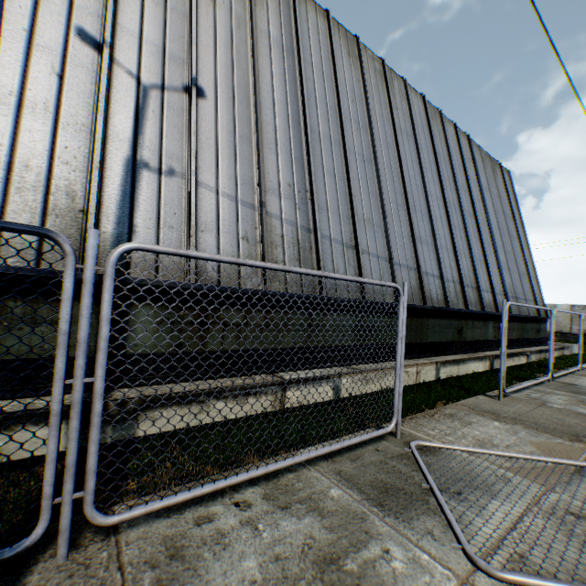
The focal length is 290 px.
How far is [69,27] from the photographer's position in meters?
4.66

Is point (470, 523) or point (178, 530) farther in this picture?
point (470, 523)

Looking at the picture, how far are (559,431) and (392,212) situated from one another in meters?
6.70

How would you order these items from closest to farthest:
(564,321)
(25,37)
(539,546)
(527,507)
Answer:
(539,546), (527,507), (25,37), (564,321)

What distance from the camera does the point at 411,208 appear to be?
10141 millimetres

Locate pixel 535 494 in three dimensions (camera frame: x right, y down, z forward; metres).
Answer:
(2.46, 2.05, 2.98)

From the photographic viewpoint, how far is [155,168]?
16.4 ft

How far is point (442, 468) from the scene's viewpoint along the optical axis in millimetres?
3373

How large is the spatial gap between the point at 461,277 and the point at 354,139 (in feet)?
21.1

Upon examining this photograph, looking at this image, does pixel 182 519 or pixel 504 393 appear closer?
pixel 182 519

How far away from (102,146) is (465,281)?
39.6 feet

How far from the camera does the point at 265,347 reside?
5.75 metres

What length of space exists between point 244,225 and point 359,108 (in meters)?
6.73

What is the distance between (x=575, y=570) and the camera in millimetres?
2127

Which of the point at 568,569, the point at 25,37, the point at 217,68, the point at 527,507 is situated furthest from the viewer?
the point at 217,68

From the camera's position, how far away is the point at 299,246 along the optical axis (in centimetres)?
660

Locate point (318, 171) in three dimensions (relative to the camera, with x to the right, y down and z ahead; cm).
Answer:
(65, -313, 757)

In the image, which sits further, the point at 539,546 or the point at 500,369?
the point at 500,369

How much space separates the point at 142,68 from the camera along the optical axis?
5262 millimetres

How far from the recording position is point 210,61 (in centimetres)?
623

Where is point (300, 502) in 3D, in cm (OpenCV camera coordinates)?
(7, 191, 267)

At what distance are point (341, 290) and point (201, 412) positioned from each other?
422cm

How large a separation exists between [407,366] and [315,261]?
137 inches
